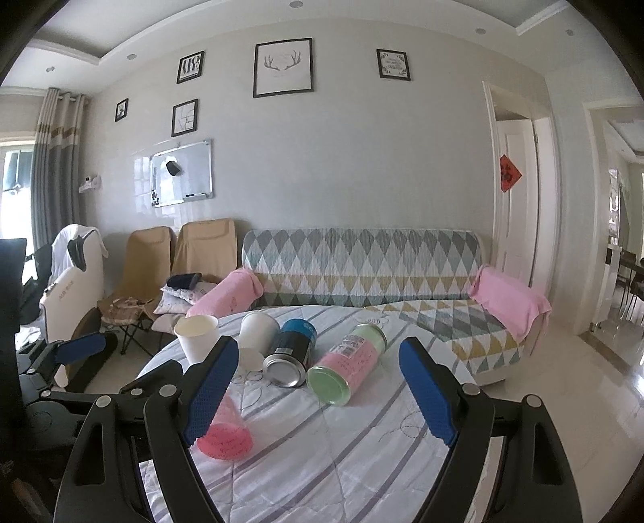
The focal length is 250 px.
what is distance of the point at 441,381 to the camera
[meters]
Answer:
0.078 meters
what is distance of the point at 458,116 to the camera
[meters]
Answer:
1.334 meters
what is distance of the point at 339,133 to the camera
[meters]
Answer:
1.441 meters
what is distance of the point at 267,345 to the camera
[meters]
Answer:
0.379 meters
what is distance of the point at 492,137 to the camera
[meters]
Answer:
1.351 meters
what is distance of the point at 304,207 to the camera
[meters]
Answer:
1.590 meters
